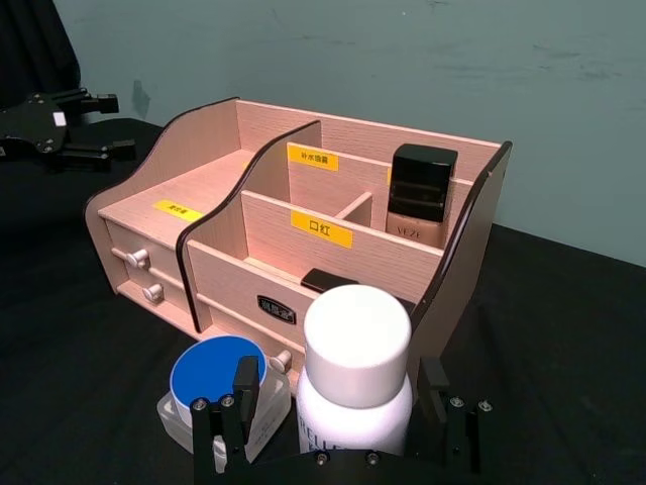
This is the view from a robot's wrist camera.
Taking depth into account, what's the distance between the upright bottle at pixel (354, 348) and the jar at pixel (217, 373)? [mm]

Roughly 119 millimetres.

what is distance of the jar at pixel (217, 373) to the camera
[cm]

Its depth is about 22.1 centimetres.

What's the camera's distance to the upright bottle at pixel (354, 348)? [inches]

Approximately 5.2 inches.

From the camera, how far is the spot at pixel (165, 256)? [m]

0.299 metres from the camera.

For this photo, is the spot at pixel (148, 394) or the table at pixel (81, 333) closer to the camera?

Should be the spot at pixel (148, 394).

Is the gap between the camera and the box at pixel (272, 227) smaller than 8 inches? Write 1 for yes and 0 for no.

0

